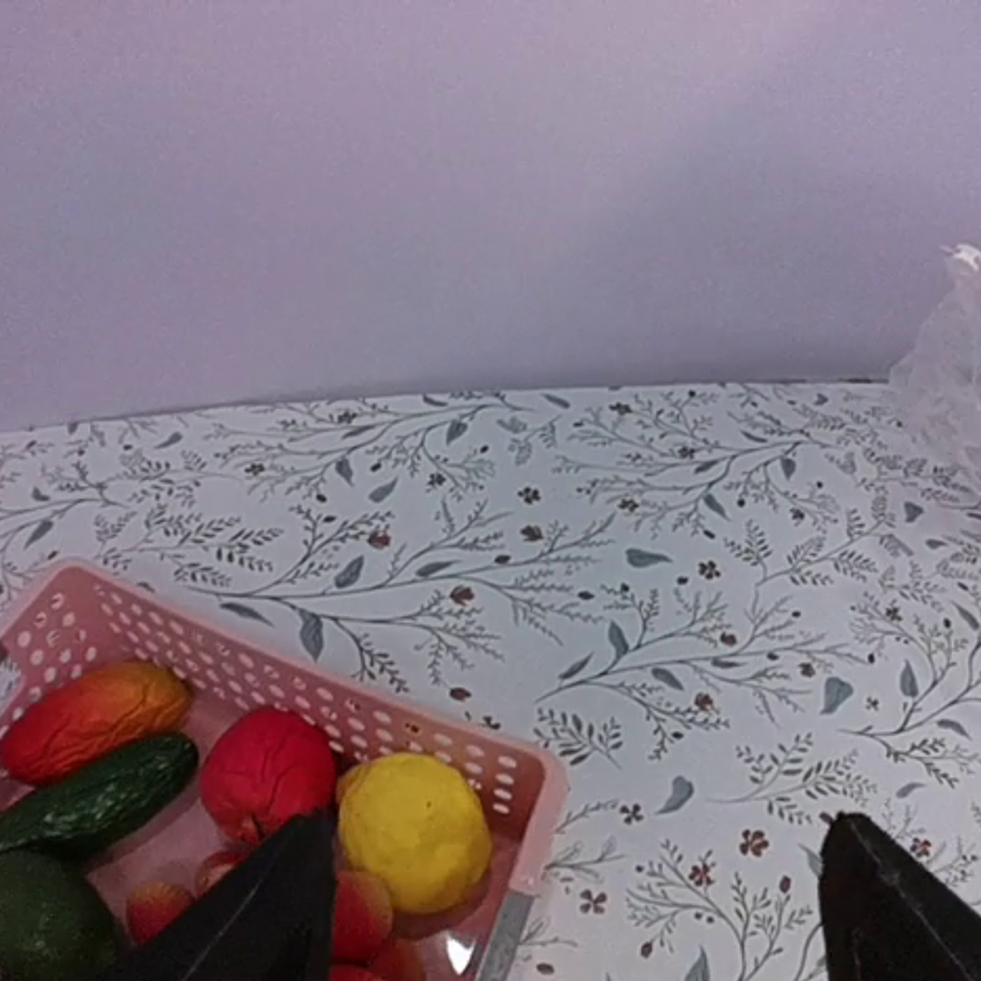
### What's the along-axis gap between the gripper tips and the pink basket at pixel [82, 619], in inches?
roughly 8.1 inches

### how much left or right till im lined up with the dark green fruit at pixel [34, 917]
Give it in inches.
left 8.9 inches

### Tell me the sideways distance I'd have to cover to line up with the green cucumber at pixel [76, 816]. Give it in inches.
left 9.4 inches

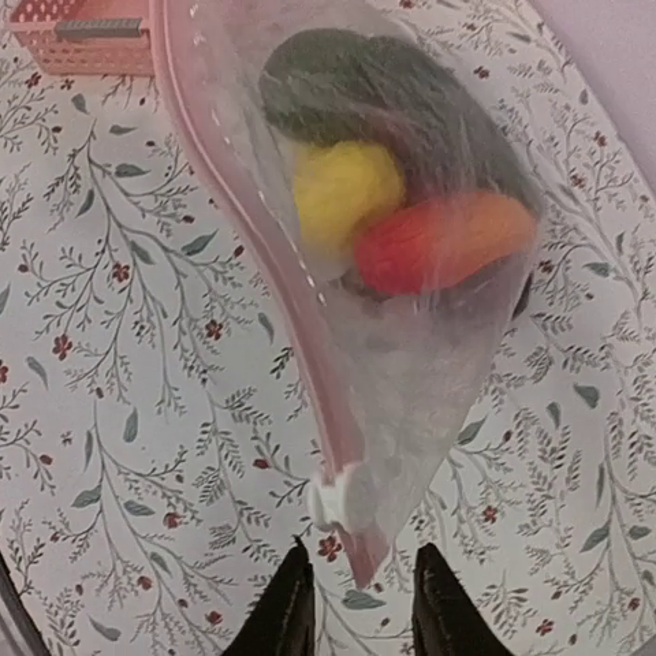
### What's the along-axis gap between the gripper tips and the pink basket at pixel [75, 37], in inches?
roughly 11.5 inches

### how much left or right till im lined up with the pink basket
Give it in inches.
left 9.0 inches

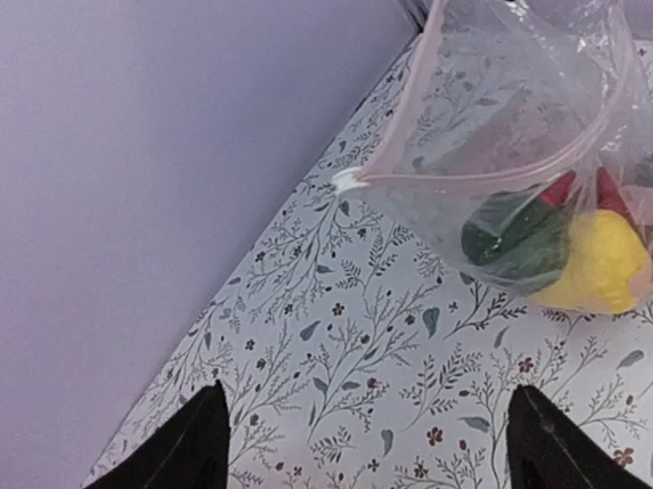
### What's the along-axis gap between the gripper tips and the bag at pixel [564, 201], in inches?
roughly 6.6 inches

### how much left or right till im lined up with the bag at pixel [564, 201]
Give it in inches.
right 4.7 inches

